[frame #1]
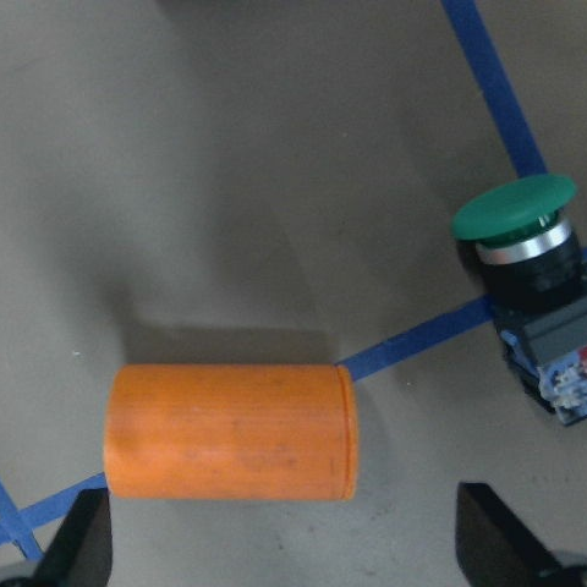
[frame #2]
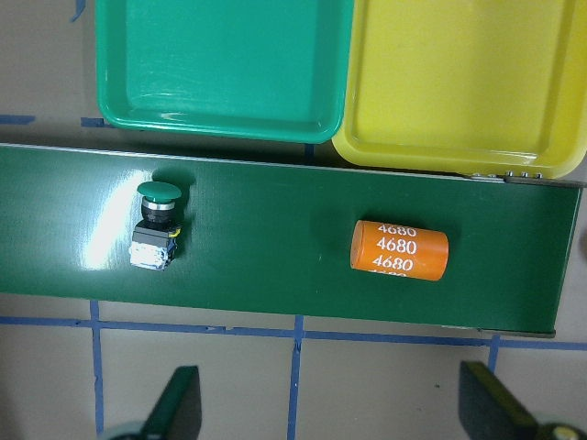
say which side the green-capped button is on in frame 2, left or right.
Left
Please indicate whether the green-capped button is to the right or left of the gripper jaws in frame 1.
Right
